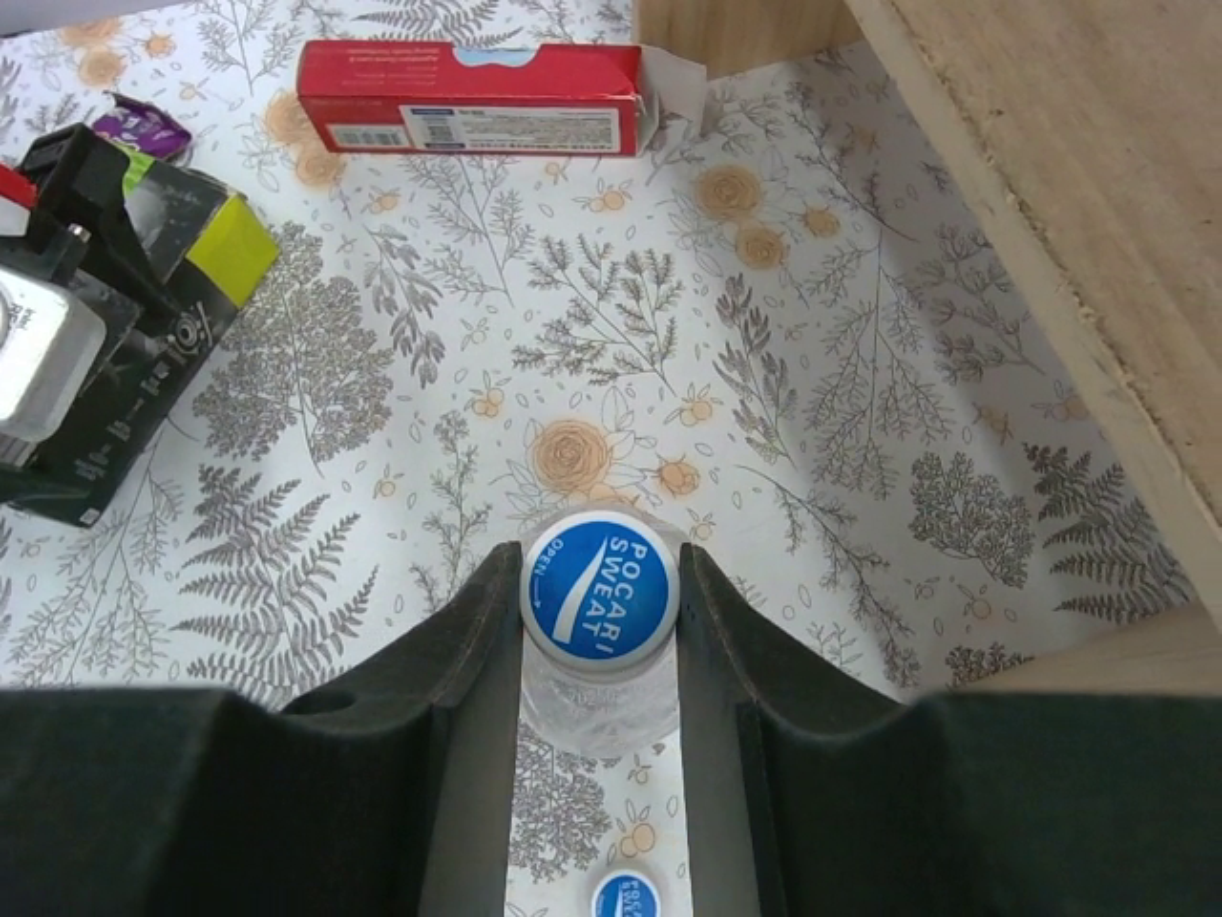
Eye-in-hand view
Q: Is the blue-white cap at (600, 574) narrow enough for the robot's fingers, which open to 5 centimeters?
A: Yes
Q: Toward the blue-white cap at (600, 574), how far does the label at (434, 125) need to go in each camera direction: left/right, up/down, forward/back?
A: Right 9.8 centimeters, then down 21.1 centimeters, then back 28.9 centimeters
